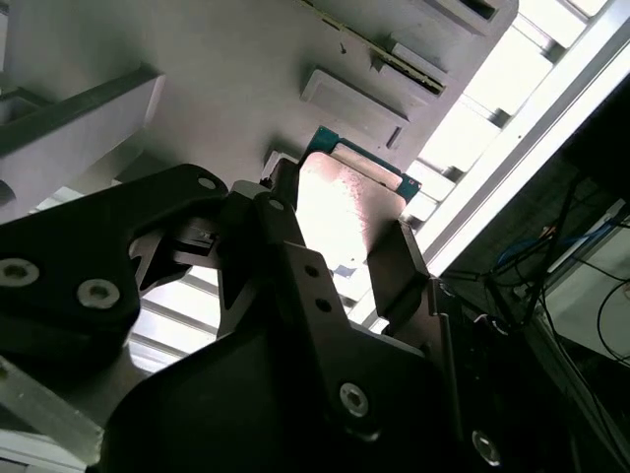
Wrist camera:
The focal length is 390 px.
When you look at this photo, can you tell me which of the two, the spot at (176, 154) or the spot at (366, 423), is positioned farther away from the camera that took it?
The spot at (176, 154) is further.
How far from the camera would you say the spot at (256, 404) is, in centimeters?
It's about 6.5 cm away.
Work out how far the spot at (139, 337) is from the camera's viewpoint. Measure in centimeters.
It's about 31.7 cm away.
distance camera the spot at (602, 306)
Measure in centimeters.
I'd say 121.7 cm.
Camera distance of the spot at (209, 382), in centimeters?
The spot at (209, 382) sits about 6.5 cm away.
